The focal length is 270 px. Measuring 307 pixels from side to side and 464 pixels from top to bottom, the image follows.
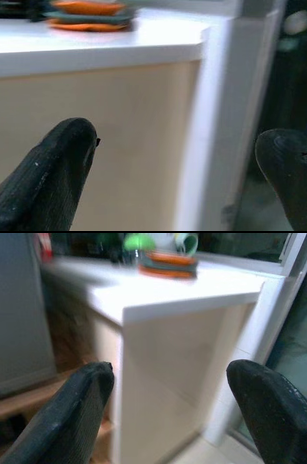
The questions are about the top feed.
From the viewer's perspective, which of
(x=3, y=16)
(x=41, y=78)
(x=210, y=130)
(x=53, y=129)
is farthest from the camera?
(x=3, y=16)

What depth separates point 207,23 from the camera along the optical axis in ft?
1.984

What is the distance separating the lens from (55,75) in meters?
0.469

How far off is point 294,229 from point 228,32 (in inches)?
22.63

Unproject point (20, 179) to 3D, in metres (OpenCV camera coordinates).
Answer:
(-0.031, 0.015, 0.064)

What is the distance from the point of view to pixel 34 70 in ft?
1.454

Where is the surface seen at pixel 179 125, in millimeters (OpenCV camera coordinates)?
(68, 25, 703)

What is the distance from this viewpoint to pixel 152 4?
0.831 meters

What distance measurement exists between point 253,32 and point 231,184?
44.0cm

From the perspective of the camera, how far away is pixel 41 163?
0.068 metres

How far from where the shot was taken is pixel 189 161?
0.690 m

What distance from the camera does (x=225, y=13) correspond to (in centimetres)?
57.6

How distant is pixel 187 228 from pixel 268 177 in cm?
75.5

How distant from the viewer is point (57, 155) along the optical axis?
7.2 centimetres

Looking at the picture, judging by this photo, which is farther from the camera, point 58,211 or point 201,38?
point 201,38

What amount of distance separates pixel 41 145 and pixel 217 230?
2.945 feet

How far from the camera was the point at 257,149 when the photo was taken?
0.330ft

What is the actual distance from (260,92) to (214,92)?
0.155m

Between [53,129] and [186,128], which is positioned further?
[186,128]

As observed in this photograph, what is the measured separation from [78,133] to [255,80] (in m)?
0.679

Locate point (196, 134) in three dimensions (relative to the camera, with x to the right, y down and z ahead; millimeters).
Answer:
(106, 46, 657)

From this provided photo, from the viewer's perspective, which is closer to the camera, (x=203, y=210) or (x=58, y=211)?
(x=58, y=211)

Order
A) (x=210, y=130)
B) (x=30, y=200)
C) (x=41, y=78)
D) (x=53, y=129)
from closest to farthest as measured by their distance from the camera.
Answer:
(x=30, y=200), (x=53, y=129), (x=41, y=78), (x=210, y=130)
